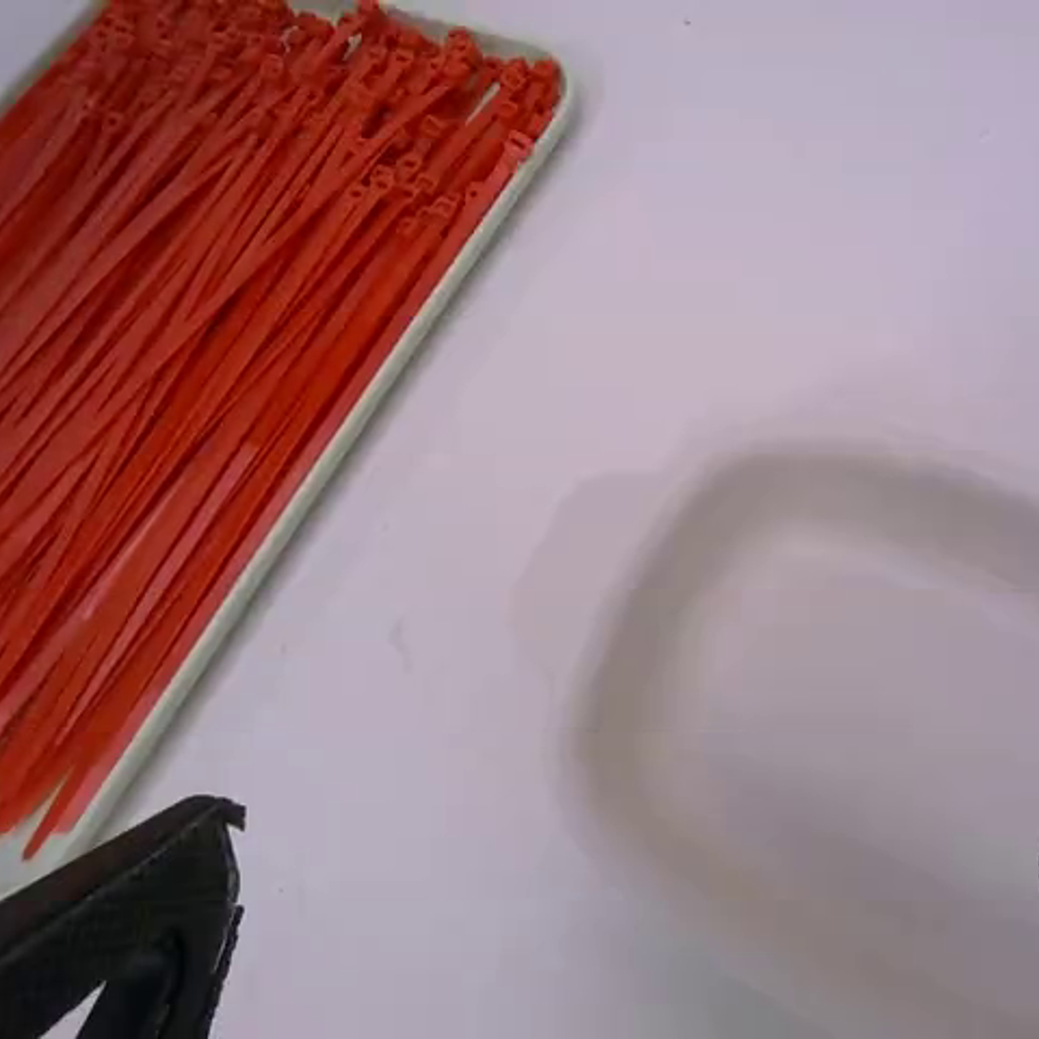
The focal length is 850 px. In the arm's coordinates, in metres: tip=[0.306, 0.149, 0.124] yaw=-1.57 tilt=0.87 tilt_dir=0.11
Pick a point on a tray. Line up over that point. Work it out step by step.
Tray: pixel (1, 866)
Spot straight below the gripper: (723, 872)
Offset right in the image ≈ -0.225 m
Offset up in the image ≈ 0.004 m
Image right, in the arm's axes = (cos(yaw), sin(yaw)) = (cos(-1.57), sin(-1.57)) = (0.001, -1.000)
Image up, in the arm's axes = (-sin(yaw), cos(yaw)) = (1.000, 0.001)
Move = offset right × image right + offset up × image up = -0.225 × (0.001, -1.000) + 0.004 × (1.000, 0.001) = (0.004, 0.225) m
Target = tip + move = (0.306, 0.149) + (0.004, 0.225) = (0.310, 0.374) m
Length of the move = √(0.004² + 0.225²) = 0.225 m
Lined up to begin with (within 0.02 m)? 0.225 ≥ 0.02, so no
